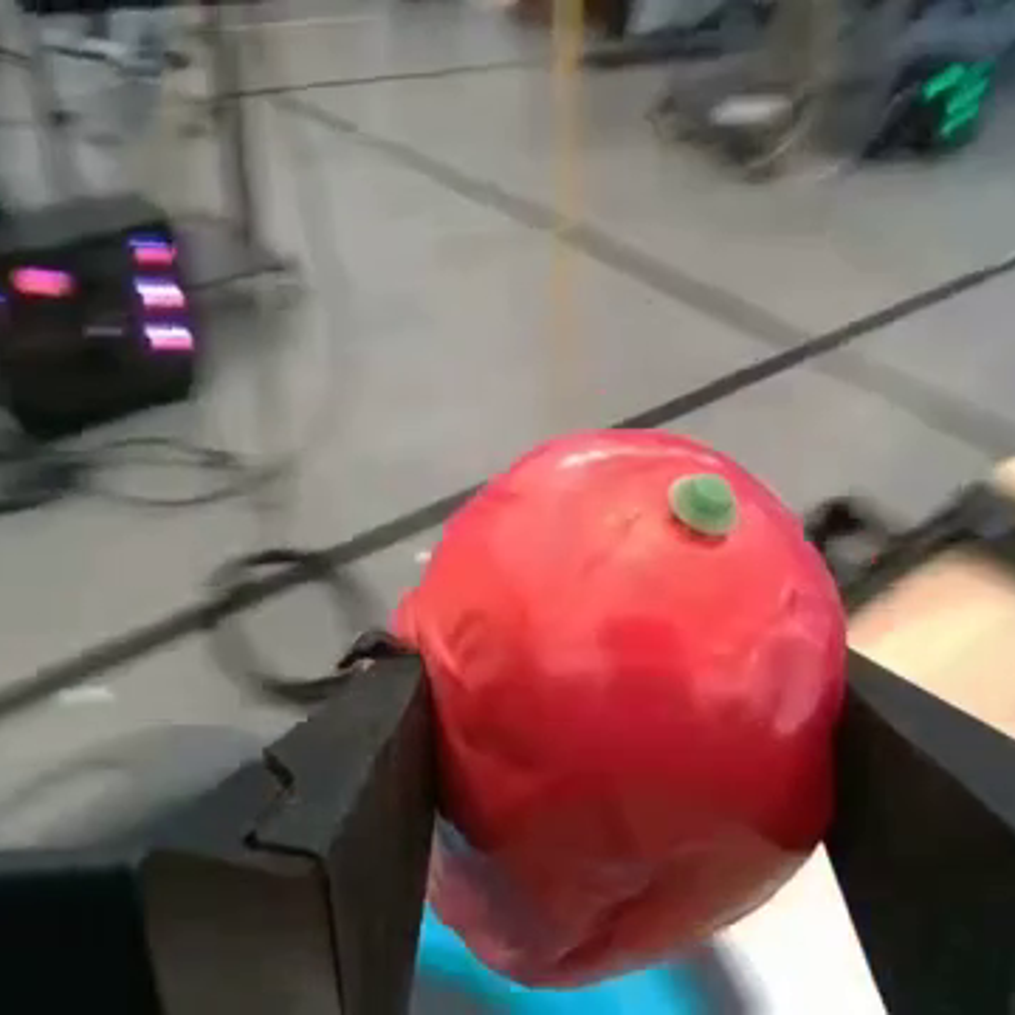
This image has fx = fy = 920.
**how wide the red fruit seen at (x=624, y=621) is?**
About 41 millimeters

